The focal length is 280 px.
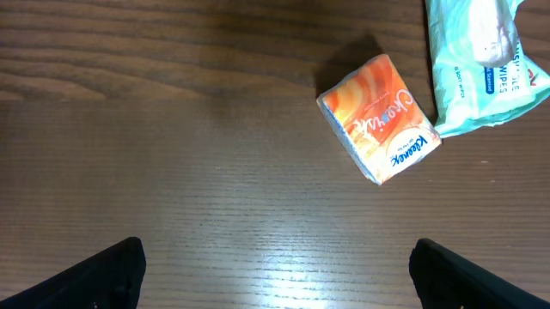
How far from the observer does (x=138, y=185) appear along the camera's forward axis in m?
0.214

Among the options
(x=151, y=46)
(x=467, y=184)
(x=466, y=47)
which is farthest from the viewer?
(x=467, y=184)

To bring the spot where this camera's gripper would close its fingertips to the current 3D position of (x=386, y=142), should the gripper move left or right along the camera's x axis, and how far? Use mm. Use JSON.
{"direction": "right", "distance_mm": 72}

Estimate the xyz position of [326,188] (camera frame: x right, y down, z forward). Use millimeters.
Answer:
(38, 26, 218)

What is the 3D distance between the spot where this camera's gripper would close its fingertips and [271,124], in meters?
0.128

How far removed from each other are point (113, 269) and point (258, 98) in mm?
152

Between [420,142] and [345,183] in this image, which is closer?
[420,142]

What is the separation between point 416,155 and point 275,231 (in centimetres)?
11.8

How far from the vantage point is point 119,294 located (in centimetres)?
8.2

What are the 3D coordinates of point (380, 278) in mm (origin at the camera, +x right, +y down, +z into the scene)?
(85, 102, 229)

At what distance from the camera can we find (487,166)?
21.8 centimetres

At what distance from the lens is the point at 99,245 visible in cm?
22.0

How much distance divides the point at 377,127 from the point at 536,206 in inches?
6.40

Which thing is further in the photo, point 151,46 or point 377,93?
point 151,46

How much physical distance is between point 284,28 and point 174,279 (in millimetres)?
213

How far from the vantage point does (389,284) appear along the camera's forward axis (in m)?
0.230

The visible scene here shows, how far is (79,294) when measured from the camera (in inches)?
2.59

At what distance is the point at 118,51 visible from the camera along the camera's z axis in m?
0.200

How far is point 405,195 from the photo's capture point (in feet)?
0.723

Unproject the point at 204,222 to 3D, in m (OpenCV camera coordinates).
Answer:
(-0.057, 0.053, 0.219)

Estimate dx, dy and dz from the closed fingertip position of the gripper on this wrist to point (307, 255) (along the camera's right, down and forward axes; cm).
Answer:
(2.5, 4.7, 13.0)

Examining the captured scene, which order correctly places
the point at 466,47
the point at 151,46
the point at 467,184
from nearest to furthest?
the point at 466,47
the point at 151,46
the point at 467,184

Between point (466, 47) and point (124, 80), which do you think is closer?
point (466, 47)

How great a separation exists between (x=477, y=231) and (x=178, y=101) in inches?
10.16

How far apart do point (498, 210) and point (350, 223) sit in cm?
12.2

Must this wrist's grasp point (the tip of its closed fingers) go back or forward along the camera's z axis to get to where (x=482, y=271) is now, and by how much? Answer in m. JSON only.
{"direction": "back", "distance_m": 0.027}

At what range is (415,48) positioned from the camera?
0.204m
